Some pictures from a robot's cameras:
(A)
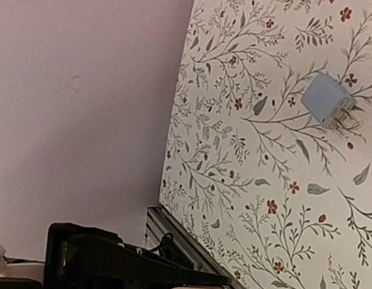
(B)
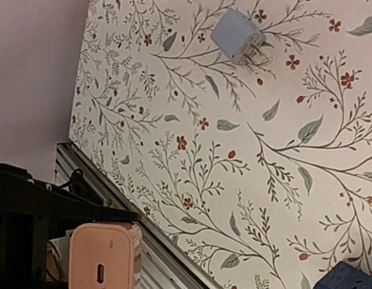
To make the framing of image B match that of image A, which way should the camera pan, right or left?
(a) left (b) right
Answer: a
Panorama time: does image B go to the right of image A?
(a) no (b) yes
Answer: b
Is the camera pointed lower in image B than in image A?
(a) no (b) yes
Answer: b
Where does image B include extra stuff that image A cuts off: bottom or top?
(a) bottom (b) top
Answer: a
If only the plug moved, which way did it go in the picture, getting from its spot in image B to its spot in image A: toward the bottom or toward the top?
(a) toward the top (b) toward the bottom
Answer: b
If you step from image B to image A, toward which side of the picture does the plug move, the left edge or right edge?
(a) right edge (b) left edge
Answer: a
